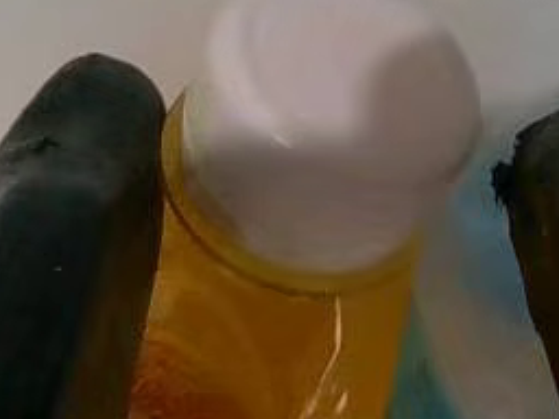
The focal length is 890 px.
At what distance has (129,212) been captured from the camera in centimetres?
7.8

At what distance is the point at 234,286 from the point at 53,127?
0.026m

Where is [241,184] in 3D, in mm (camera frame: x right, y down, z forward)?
(-4, -3, 90)

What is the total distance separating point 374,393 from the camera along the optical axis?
0.109m

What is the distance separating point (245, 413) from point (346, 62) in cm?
4.2

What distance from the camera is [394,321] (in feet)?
0.342

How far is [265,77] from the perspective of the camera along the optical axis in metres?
0.088

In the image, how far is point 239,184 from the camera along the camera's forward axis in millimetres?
90

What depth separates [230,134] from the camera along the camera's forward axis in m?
0.088

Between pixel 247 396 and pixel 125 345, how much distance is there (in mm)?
26

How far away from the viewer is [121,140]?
0.277 feet

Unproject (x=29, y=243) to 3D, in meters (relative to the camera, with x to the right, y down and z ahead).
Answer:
(-0.019, 0.002, 0.066)

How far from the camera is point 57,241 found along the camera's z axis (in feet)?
0.219

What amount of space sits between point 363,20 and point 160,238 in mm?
32
